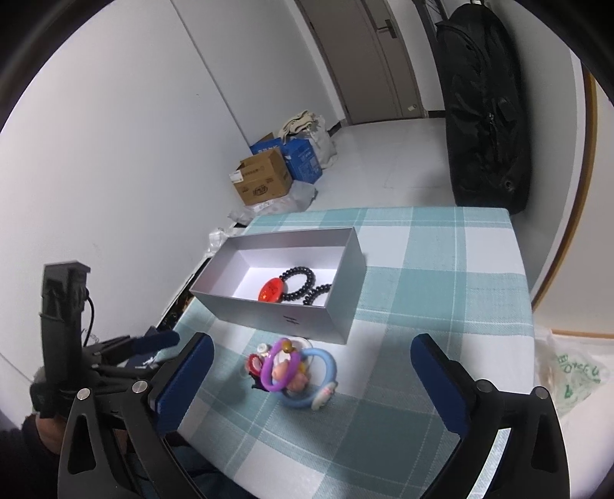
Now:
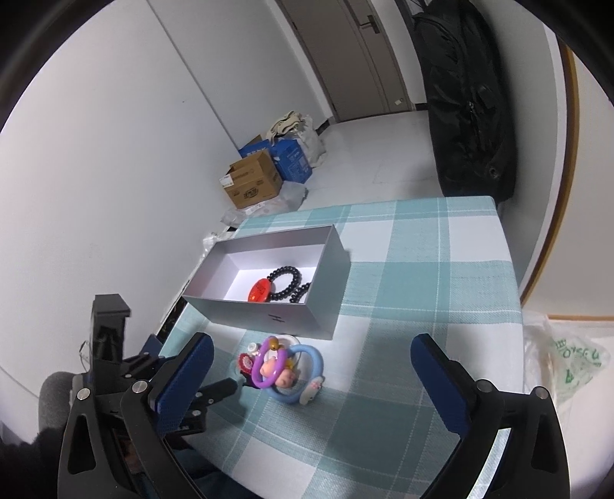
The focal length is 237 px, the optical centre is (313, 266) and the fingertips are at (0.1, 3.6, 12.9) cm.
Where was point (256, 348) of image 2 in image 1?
[266, 349]
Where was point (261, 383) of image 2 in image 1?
[271, 386]
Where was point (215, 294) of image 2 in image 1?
[224, 291]
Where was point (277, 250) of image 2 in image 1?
[291, 250]
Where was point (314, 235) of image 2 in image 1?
[332, 236]
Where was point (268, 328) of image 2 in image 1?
[279, 329]
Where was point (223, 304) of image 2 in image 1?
[233, 302]
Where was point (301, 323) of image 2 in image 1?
[313, 325]
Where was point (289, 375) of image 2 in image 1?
[301, 379]
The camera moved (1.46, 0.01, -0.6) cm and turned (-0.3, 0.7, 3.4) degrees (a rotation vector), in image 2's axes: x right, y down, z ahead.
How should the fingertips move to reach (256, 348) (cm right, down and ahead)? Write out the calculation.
In image 1: (266, 349)
Lens distortion: too large to triangulate
Depth ≈ 23.7 cm
Right of the camera ≈ -6.1 cm
Down from the camera ≈ 8.8 cm
From the fingertips = (right, down, depth) - fingertips = (-6.1, 8.8, 23.7) - (0.1, 3.6, 12.9) = (-6.2, 5.2, 10.8) cm
Between the fingers? no
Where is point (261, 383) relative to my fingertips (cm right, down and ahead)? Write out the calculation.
In image 1: (271, 386)
Lens distortion: too large to triangulate
Depth ≈ 18.9 cm
Right of the camera ≈ -4.7 cm
Down from the camera ≈ 10.4 cm
From the fingertips = (right, down, depth) - fingertips = (-4.7, 10.4, 18.9) - (0.1, 3.6, 12.9) = (-4.8, 6.8, 6.0) cm
Between the fingers? no
